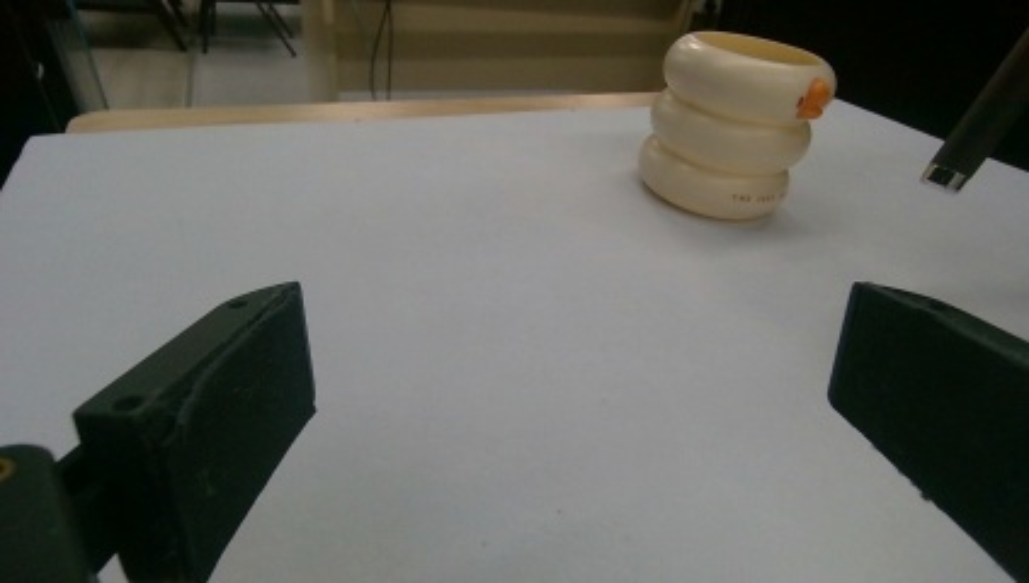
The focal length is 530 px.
Q: Edge to edge, how wide is the cream holder seen at (751, 86)? Roughly is fine.
A: 10 centimeters
Q: distance from camera to the cream holder seen at (751, 86)? Roughly is fine.
A: 30 centimeters
